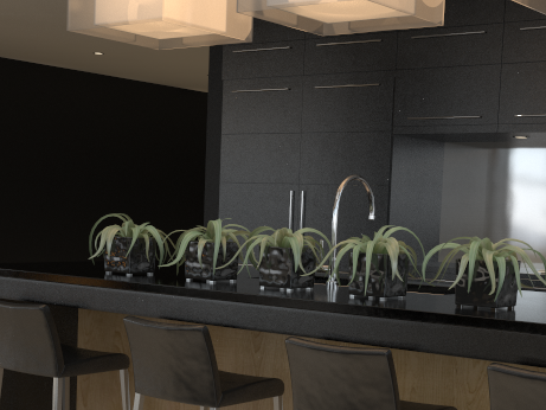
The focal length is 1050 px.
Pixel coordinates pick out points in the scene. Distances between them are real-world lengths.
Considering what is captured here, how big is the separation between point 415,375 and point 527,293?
0.59 m

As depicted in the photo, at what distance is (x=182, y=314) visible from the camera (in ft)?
11.7

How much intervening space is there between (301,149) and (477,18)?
1.47 metres

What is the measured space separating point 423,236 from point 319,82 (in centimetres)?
124

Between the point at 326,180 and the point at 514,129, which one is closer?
the point at 514,129

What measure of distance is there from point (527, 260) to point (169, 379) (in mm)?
1251

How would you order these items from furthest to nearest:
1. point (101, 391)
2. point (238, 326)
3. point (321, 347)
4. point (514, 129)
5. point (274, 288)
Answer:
point (514, 129) > point (101, 391) > point (274, 288) > point (238, 326) > point (321, 347)

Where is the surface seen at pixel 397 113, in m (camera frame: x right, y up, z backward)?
(0.78, 0.57, -6.69)

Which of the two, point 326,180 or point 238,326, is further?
point 326,180

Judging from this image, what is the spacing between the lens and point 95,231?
11.5 metres

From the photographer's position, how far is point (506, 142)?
22.9ft

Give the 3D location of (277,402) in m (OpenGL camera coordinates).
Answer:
(0.02, -0.71, -3.71)

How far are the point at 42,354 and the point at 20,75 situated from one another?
23.5 feet

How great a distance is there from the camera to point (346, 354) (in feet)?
9.90

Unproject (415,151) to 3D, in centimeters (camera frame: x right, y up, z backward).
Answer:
(93, 35, -694)

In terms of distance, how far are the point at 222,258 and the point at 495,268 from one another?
114 cm

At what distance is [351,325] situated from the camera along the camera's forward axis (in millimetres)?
3161

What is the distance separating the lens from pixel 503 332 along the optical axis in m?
2.86

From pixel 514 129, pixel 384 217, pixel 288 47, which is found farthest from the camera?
pixel 288 47

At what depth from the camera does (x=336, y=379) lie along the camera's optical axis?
307cm

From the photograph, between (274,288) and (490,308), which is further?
(274,288)

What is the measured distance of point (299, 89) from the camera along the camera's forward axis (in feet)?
23.5

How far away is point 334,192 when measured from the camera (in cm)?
696
